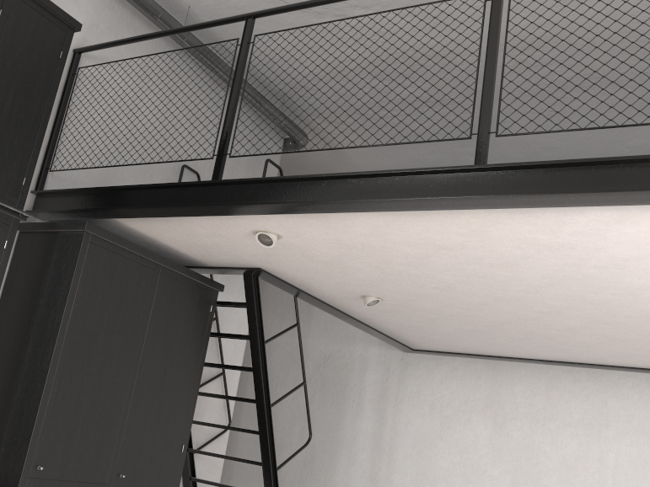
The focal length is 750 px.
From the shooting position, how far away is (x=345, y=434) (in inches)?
303

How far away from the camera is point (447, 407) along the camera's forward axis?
23.9 feet

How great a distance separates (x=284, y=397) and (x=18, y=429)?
7.09 ft

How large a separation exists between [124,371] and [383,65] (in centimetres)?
325

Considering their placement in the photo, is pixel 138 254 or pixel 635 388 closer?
pixel 138 254

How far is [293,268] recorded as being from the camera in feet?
16.5

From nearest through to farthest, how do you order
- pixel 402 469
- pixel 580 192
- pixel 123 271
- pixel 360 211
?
pixel 580 192 < pixel 360 211 < pixel 123 271 < pixel 402 469

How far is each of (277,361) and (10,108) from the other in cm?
488

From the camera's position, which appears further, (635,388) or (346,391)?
(346,391)

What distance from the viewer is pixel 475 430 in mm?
7093

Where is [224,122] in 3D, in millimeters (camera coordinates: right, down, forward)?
(-555, -670, 4100)

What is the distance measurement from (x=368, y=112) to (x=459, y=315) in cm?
235

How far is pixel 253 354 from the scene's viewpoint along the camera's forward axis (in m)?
5.44

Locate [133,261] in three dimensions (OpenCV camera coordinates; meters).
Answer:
(-1.21, 0.12, 4.68)

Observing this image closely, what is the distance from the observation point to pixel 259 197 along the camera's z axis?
384cm

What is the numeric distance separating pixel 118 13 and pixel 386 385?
4414mm

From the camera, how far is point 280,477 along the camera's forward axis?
7887 mm

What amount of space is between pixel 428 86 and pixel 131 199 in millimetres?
3107

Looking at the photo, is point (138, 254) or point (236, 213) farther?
point (138, 254)

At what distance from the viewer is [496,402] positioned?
7.08m

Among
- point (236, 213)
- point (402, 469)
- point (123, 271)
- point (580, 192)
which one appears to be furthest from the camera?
point (402, 469)

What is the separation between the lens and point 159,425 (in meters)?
4.90

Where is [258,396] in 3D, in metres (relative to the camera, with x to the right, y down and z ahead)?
(-0.49, 1.12, 5.47)
